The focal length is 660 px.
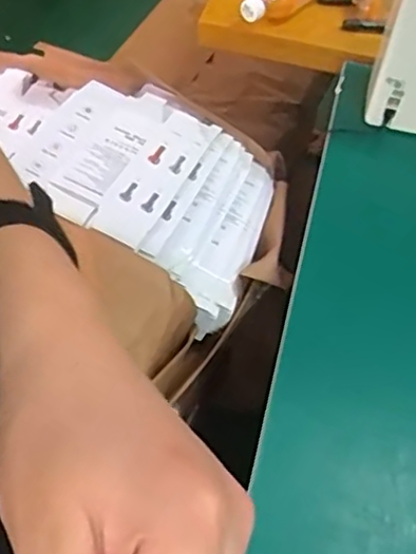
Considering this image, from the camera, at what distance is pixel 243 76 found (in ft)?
4.53

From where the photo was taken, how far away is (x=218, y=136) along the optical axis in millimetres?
876

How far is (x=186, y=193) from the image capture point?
2.680ft

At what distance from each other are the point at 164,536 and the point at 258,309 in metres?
0.64

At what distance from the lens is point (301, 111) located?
1.36m

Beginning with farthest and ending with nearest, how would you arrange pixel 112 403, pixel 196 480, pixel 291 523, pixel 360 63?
pixel 360 63 > pixel 291 523 > pixel 112 403 > pixel 196 480

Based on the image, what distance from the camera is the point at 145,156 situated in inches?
32.66

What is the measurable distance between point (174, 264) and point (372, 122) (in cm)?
30.6

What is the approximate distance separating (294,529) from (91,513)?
16.14 inches

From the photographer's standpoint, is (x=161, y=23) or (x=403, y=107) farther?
(x=161, y=23)

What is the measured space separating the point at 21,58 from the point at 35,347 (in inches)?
35.09

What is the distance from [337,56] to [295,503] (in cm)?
60.1

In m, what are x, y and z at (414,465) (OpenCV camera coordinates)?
(0.185, 0.169, 0.606)

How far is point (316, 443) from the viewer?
24.89 inches

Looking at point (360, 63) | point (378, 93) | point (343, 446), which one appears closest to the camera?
point (343, 446)

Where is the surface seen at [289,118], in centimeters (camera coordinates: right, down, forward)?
(15.8, -30.7, 127.3)

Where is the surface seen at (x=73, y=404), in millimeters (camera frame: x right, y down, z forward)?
(-44, 41, 216)

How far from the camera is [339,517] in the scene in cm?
57.3

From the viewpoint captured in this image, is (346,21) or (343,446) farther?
(346,21)

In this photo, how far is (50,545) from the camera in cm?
19.4

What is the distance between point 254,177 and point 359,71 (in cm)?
19.9

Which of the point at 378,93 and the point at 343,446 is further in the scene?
the point at 378,93
